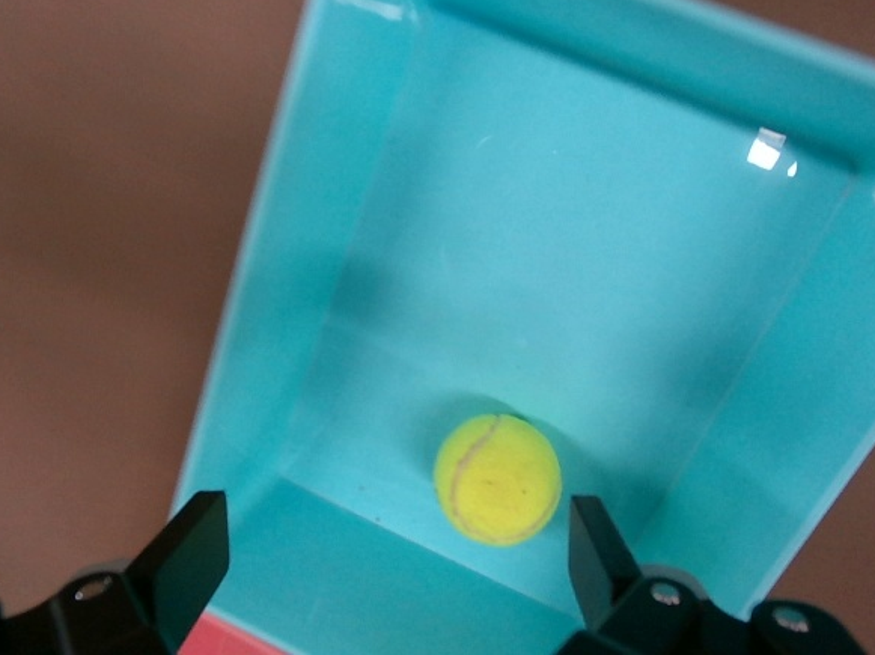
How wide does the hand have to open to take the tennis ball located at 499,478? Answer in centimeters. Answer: ~7 cm.
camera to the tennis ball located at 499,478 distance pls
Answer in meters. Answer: ~0.29 m.
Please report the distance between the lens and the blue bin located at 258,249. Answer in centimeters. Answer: ~25 cm.
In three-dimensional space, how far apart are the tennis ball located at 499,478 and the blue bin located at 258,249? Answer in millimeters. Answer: ~159 mm.
